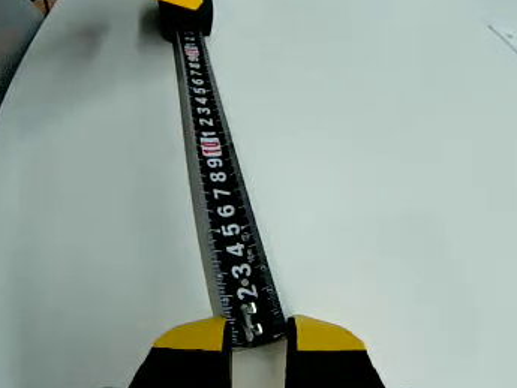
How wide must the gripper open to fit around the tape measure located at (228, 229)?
2.5 centimeters or so.
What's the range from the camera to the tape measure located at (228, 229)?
I'd say 13.9 centimeters.
